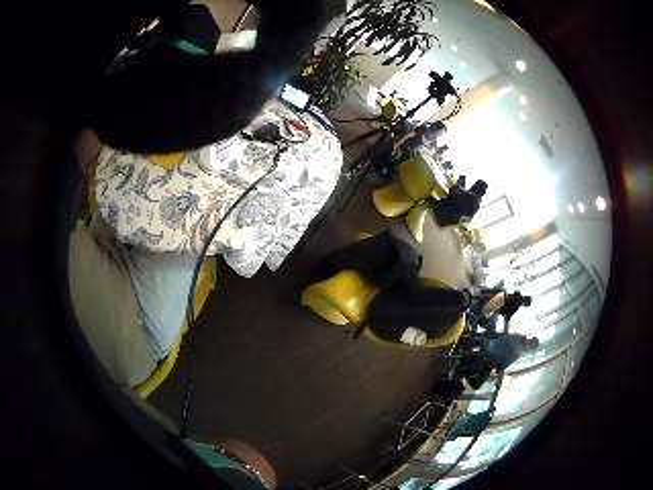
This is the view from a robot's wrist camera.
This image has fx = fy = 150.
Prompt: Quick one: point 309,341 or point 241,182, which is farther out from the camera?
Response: point 309,341

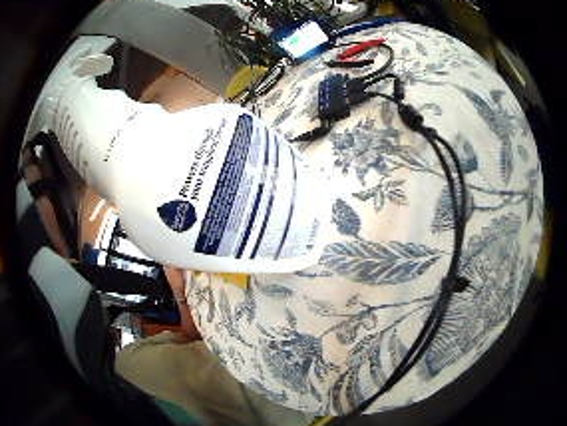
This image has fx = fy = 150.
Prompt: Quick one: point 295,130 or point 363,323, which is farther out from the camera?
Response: point 295,130

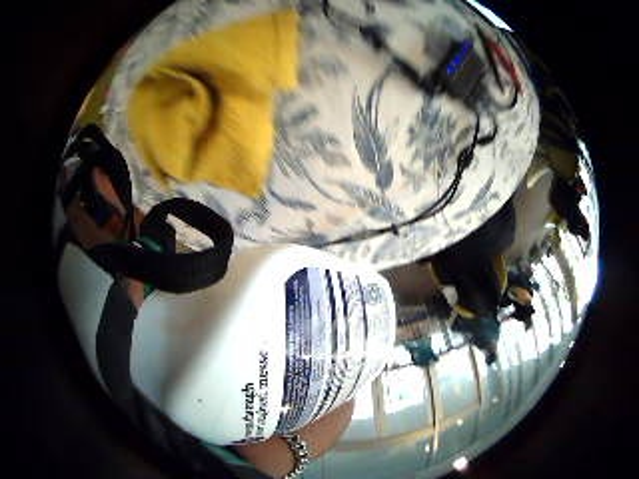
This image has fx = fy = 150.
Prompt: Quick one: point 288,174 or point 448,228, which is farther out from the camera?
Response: point 448,228

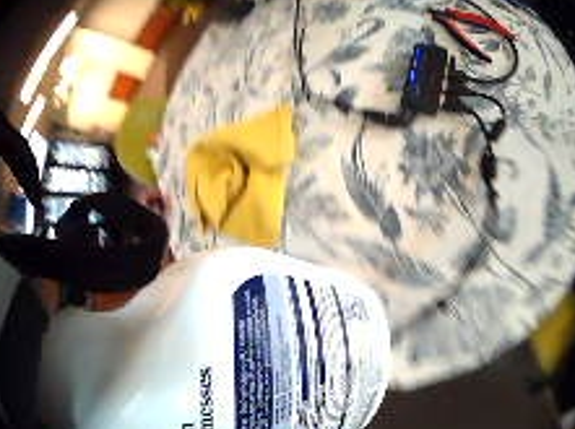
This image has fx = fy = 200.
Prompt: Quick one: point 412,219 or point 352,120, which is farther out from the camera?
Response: point 352,120

